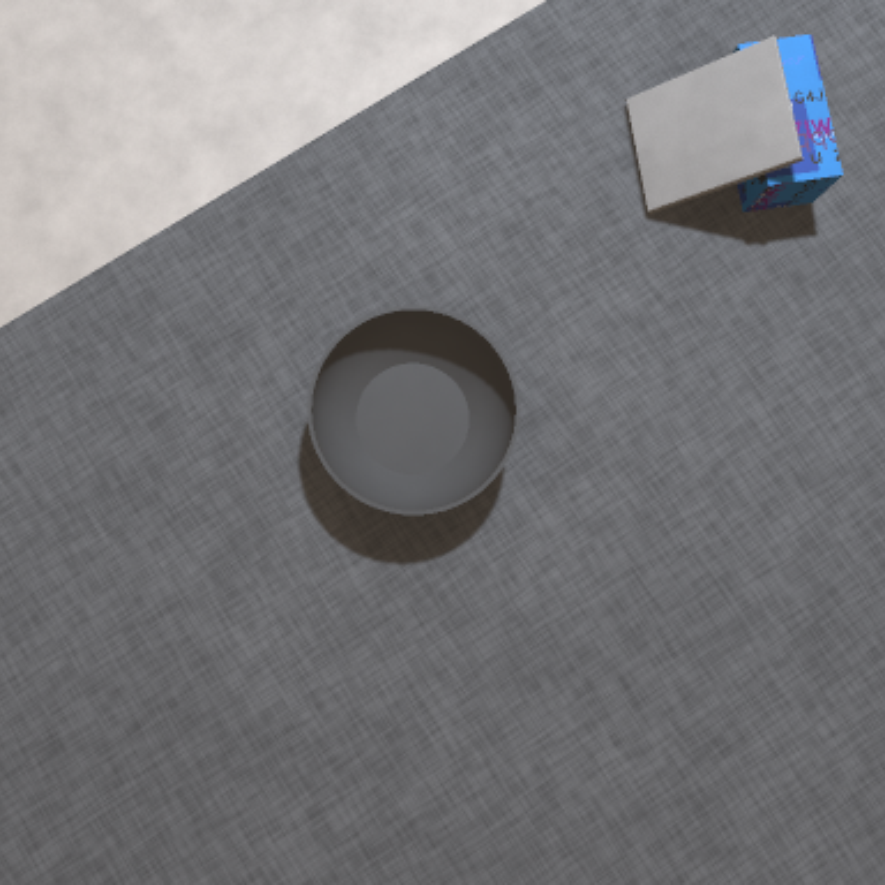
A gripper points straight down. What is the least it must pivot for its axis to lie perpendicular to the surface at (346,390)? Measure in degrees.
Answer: 37 deg
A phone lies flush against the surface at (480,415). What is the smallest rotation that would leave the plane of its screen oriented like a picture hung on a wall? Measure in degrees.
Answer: 56 deg
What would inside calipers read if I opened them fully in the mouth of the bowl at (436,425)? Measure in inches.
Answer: 4.3 inches
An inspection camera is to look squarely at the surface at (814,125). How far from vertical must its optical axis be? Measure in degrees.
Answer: 0 deg
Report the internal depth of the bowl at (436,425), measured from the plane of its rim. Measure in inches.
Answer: 1.2 inches
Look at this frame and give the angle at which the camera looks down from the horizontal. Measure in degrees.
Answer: 81 deg
